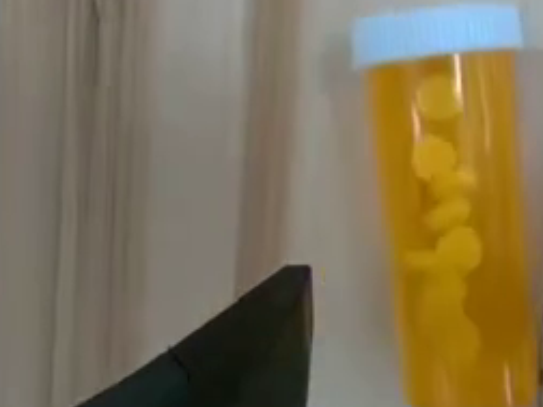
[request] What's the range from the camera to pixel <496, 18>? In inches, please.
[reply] about 4.3 inches
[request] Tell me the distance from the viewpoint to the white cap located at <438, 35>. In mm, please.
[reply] about 106 millimetres
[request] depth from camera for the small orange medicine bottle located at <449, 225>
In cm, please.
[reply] about 10.7 centimetres
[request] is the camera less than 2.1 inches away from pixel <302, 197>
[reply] no
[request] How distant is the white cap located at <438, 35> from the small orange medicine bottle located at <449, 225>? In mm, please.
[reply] about 30 millimetres
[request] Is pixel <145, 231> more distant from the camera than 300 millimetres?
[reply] no
